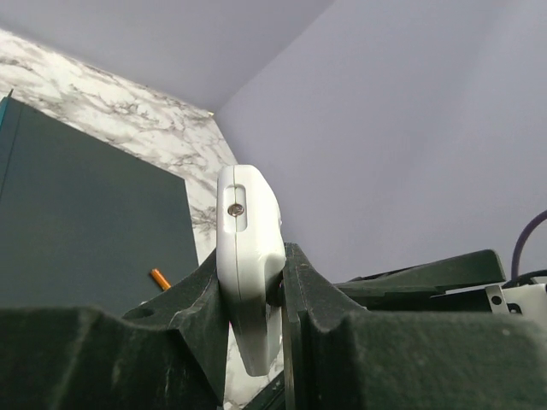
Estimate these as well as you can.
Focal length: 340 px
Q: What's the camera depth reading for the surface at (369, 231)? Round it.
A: roughly 33 inches
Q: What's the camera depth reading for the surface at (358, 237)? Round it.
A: roughly 34 inches
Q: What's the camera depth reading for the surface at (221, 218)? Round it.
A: roughly 4 inches
